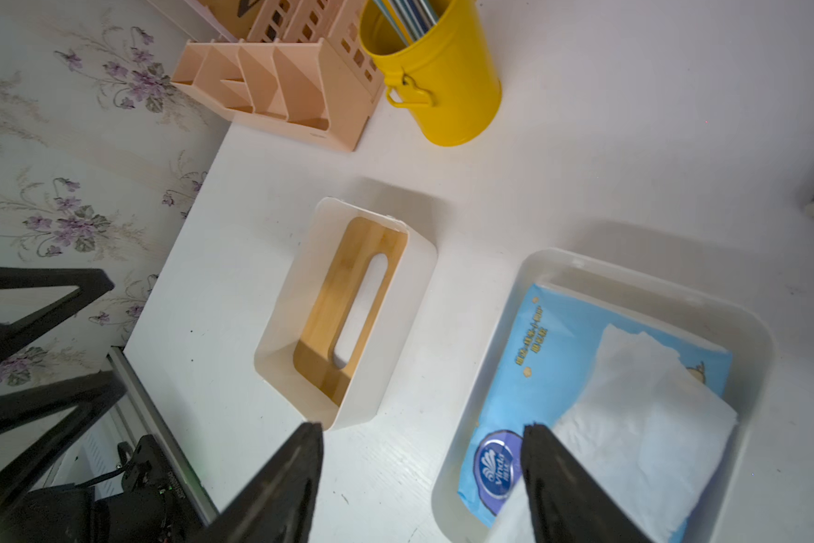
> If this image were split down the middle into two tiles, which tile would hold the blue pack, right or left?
Right.
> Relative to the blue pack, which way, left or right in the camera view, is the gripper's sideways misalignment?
Left.
